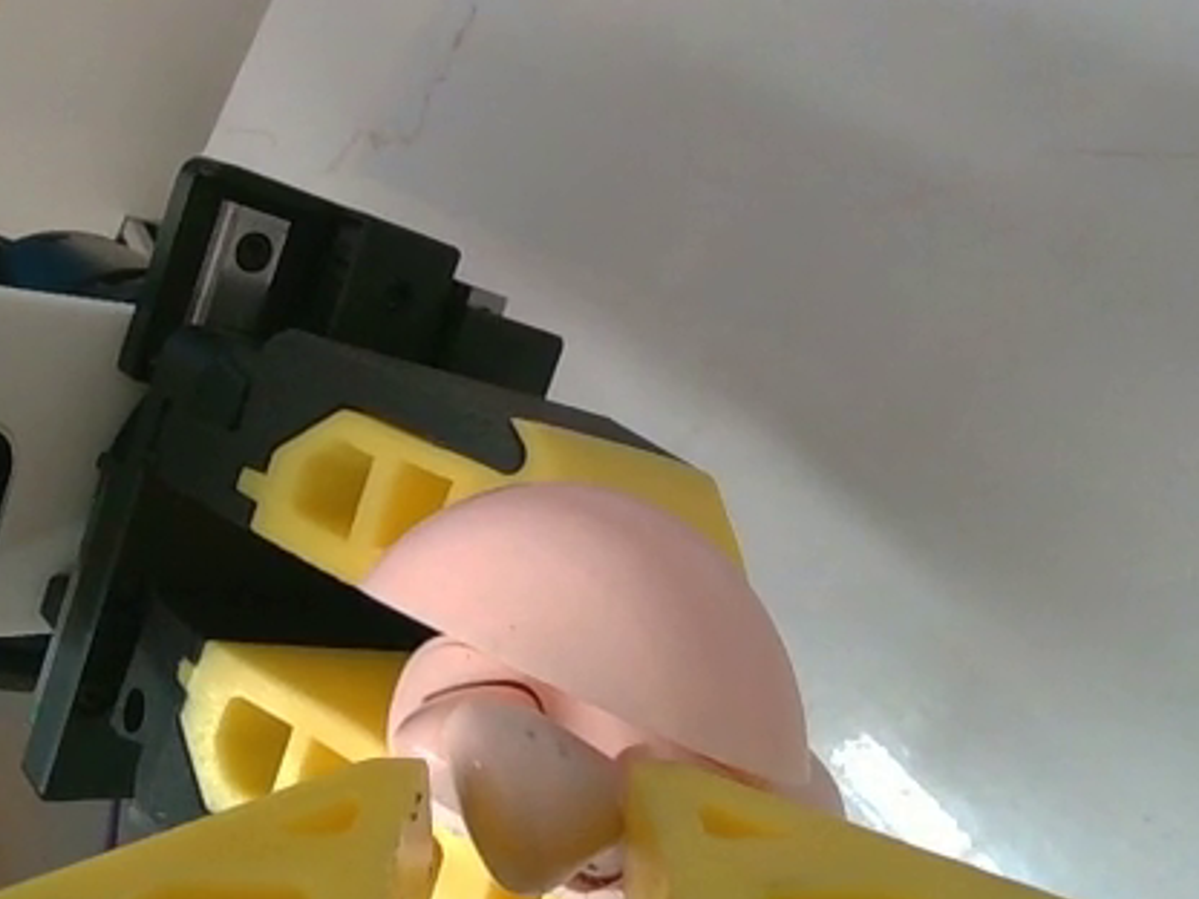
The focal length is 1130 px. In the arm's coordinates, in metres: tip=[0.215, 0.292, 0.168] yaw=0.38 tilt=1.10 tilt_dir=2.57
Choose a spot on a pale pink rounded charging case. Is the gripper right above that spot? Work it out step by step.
Pale pink rounded charging case: pixel (606, 638)
Spot straight below the gripper: (529, 812)
Gap right in the picture: about 0.004 m
Gap up in the picture: about 0.015 m
Picture right, in the arm's axes = (cos(yaw), sin(yaw)) = (cos(0.38), sin(0.38)) = (0.929, 0.371)
Picture up, in the arm's axes = (-sin(yaw), cos(yaw)) = (-0.371, 0.929)
Move = gap right * picture right + gap up * picture up = 0.004 * (0.929, 0.371) + 0.015 * (-0.371, 0.929) = (-0.002, 0.015) m
New position = tip + move = (0.215, 0.292) + (-0.002, 0.015) = (0.213, 0.307) m
Length of the move = sqrt((-0.002)^2 + 0.015^2) = 0.015 m
Lined up (within 0.02 m)? 0.015 < 0.02, so yes
